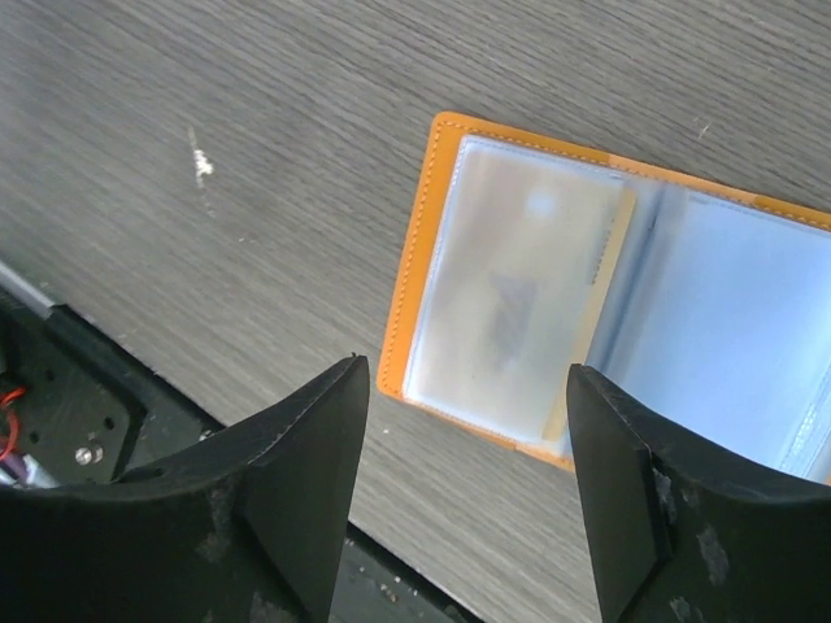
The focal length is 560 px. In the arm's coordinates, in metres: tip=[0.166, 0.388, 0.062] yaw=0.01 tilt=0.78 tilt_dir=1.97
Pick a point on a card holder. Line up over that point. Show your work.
Card holder: at (699, 299)
Going straight down, the gripper lands at: (511, 342)
Offset right in the image ≈ 0.058 m
Offset up in the image ≈ 0.018 m
Image right, in the arm's axes = (cos(yaw), sin(yaw)) = (cos(0.01), sin(0.01)) = (1.000, 0.010)
Image up, in the arm's axes = (-sin(yaw), cos(yaw)) = (-0.010, 1.000)
Move = offset right × image right + offset up × image up = 0.058 × (1.000, 0.010) + 0.018 × (-0.010, 1.000) = (0.058, 0.019) m
New position = tip + move = (0.166, 0.388) + (0.058, 0.019) = (0.224, 0.407) m
Distance to move = √(0.058² + 0.019²) = 0.061 m
Already lined up (within 0.02 m)? 0.061 ≥ 0.02, so no
